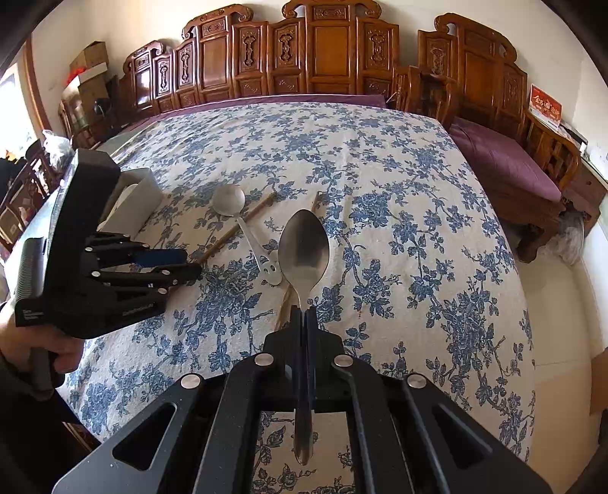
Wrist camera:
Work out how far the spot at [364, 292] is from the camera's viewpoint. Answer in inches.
8.0 in
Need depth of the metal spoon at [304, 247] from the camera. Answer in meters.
0.137 m
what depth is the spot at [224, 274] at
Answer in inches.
8.8 in
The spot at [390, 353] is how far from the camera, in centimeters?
16.7 cm
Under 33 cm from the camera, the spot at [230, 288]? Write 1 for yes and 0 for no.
1
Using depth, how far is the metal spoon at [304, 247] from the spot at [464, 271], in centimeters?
18.7 cm
